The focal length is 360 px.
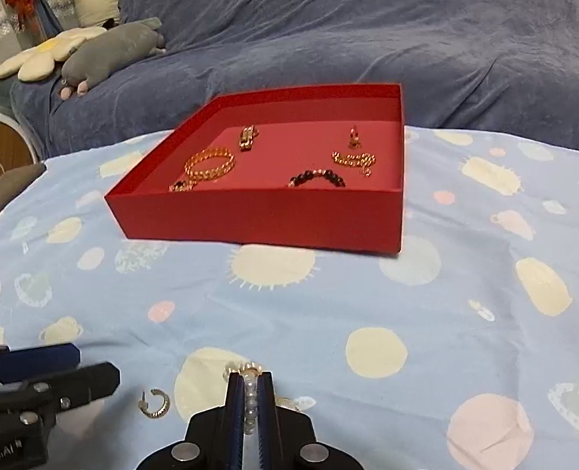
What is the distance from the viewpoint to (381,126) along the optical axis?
1.303 ft

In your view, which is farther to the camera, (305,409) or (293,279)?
(293,279)

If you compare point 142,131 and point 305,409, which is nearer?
point 305,409

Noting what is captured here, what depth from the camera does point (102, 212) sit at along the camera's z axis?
13.92 inches

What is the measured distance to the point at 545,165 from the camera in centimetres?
31.2

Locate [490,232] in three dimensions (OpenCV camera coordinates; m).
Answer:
(0.155, -0.007, 0.243)

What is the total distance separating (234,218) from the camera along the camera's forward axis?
255 mm

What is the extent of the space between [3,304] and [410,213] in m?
0.38

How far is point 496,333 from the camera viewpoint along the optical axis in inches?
7.06

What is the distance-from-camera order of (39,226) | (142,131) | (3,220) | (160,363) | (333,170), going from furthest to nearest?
(142,131)
(3,220)
(39,226)
(333,170)
(160,363)

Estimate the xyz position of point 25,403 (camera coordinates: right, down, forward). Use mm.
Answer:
(-97, 59, 94)

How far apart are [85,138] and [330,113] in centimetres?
96.0

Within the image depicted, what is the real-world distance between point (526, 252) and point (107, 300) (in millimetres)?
319

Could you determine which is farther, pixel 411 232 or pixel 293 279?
pixel 411 232

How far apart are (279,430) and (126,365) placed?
0.495 ft

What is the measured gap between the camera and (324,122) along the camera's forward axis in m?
0.43

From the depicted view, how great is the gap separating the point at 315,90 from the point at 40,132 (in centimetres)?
117.7

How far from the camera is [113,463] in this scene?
14.4cm

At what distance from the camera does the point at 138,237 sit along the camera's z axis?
29.8 centimetres

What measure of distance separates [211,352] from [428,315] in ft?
0.43

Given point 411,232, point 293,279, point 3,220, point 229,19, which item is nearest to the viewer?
point 293,279

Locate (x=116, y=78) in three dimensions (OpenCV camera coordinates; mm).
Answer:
(-572, -566, 1045)

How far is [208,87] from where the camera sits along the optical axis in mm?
878
